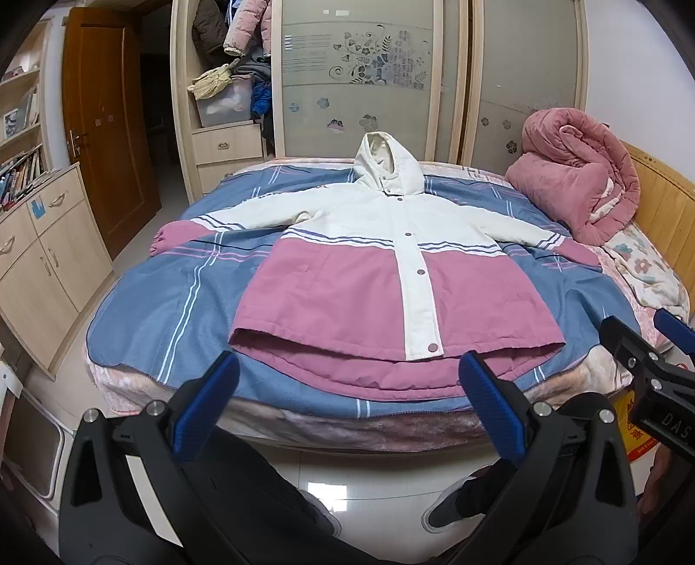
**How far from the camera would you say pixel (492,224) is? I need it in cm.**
65.3 cm

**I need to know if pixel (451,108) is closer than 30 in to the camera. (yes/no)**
No

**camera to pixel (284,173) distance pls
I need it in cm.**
94.1 cm

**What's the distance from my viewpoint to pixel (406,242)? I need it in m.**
0.576 m

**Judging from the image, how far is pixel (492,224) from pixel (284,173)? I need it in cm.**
74.5 cm

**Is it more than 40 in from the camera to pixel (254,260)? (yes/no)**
No

